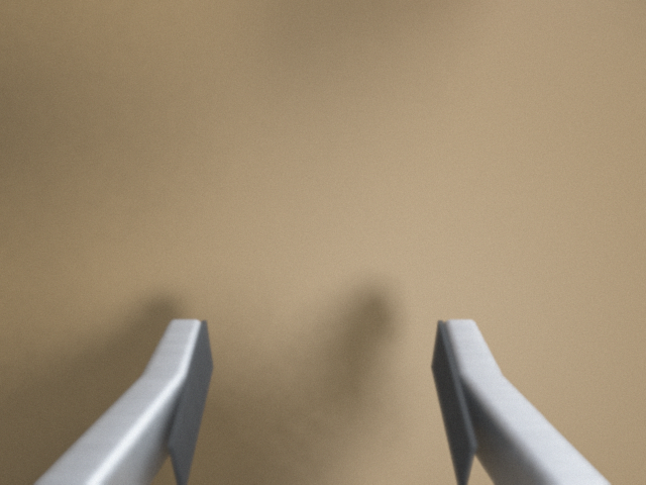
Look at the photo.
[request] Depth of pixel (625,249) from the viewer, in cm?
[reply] Its depth is about 16.2 centimeters.
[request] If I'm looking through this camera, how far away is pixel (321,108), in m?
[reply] It's roughly 0.149 meters from the lens.
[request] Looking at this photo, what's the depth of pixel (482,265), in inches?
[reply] 6.1 inches, roughly.
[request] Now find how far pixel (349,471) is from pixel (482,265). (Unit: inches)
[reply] Just about 2.6 inches.
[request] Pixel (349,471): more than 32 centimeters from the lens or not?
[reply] No
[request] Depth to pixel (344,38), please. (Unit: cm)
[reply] It's about 15.0 centimeters away.
